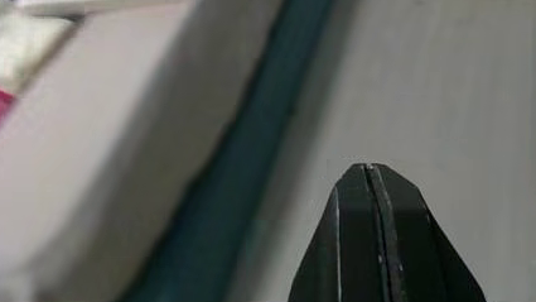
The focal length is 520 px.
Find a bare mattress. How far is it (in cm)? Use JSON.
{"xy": [47, 225], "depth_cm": 49.2}
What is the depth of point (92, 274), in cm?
53.5
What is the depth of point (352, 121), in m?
0.978
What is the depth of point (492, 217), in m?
0.861
